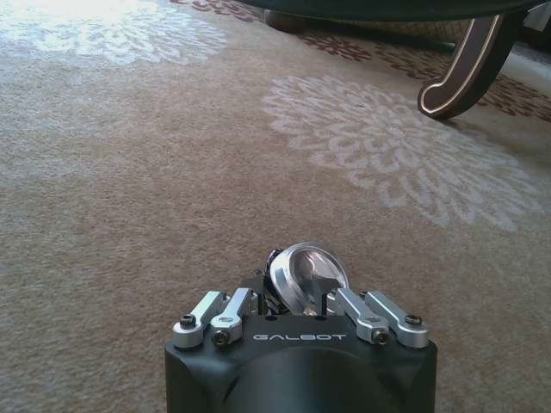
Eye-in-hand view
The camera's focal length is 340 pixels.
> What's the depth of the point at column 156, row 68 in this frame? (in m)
approximately 0.517 m
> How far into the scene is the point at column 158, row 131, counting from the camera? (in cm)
approximately 38.2 cm
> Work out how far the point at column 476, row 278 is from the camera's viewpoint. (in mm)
approximately 315 mm
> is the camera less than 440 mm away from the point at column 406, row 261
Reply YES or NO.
YES
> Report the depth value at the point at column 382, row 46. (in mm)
approximately 1050 mm
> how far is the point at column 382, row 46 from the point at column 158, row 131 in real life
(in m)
approximately 0.925 m
